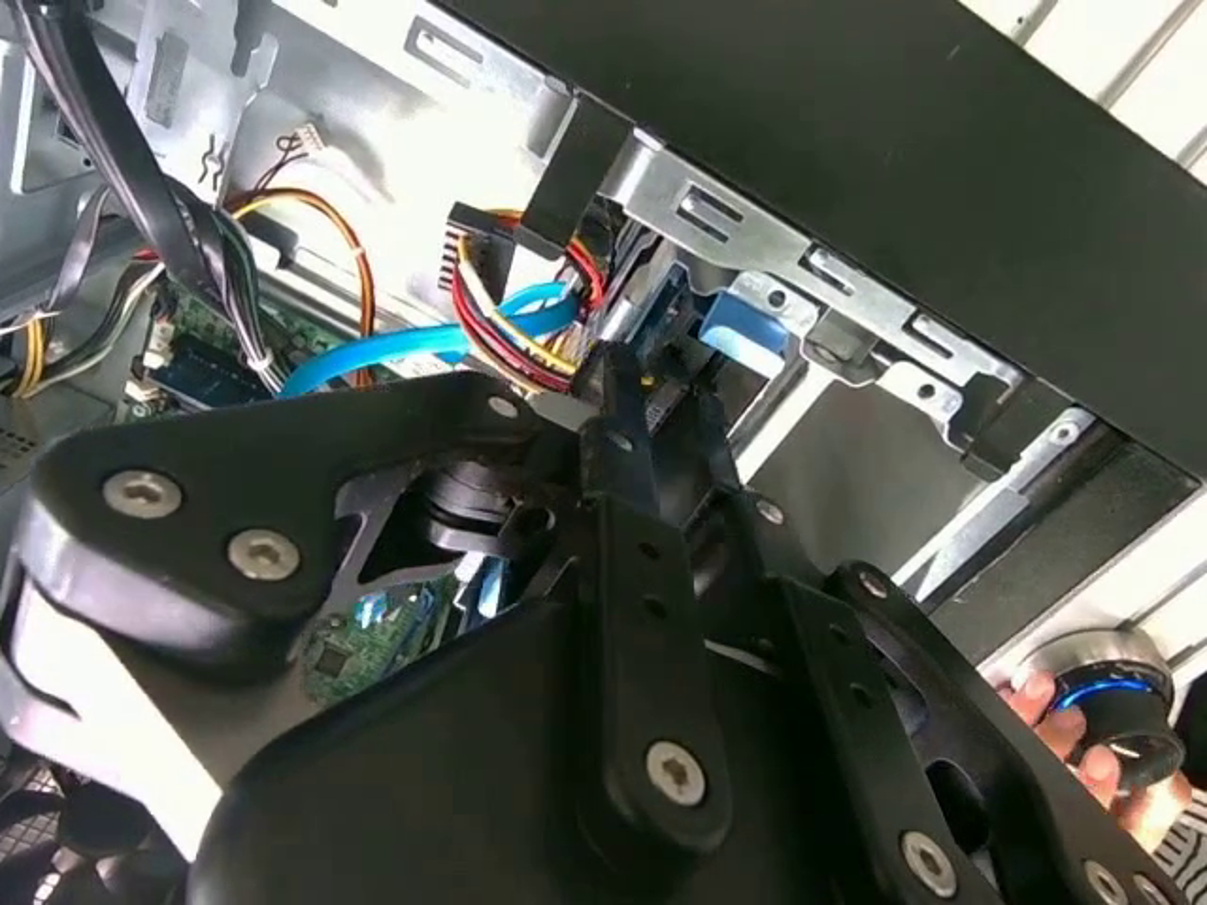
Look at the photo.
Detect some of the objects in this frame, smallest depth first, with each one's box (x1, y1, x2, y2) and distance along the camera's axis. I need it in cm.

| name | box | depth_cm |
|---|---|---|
| black cable bundle | [8, 0, 285, 392] | 21.0 |
| green circuit board | [174, 298, 343, 364] | 25.2 |
| white cable connector | [294, 123, 328, 155] | 27.9 |
| white cable connector | [141, 322, 175, 370] | 29.9 |
| white cable connector | [124, 379, 162, 403] | 30.5 |
| black cable bundle | [41, 264, 151, 383] | 31.2 |
| green circuit board | [304, 577, 456, 707] | 40.7 |

